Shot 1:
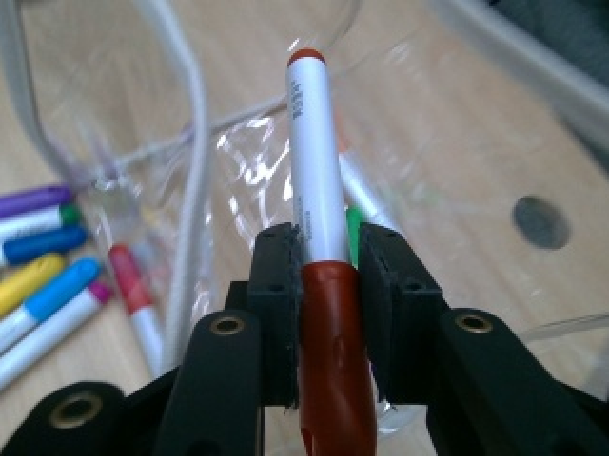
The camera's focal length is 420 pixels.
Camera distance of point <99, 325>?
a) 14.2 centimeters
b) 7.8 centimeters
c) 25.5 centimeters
c
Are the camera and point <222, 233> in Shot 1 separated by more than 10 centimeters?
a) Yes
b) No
a
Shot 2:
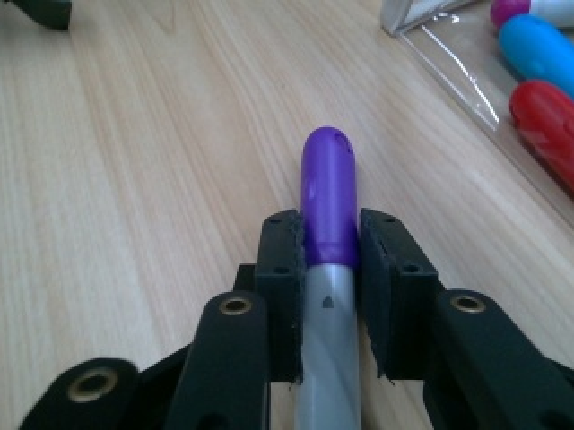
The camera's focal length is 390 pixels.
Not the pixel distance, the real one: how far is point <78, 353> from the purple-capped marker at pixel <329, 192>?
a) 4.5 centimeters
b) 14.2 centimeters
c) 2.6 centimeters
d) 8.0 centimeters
d
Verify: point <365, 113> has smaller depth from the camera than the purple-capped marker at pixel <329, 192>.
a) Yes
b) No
b
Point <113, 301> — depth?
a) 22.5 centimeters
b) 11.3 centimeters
b
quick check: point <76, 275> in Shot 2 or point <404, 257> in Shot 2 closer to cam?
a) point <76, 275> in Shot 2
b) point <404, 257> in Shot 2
b
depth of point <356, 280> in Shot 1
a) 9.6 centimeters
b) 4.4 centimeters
a
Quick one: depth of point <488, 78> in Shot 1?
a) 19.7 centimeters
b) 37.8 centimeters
b
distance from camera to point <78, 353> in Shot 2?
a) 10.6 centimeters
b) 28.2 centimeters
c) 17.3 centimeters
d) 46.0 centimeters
a
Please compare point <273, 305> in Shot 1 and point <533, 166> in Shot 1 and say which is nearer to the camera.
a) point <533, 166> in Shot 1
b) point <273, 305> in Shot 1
b
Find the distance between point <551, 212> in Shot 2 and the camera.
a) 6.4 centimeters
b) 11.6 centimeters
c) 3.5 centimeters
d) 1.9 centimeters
b
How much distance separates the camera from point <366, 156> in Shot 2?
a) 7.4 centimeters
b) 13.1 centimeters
b
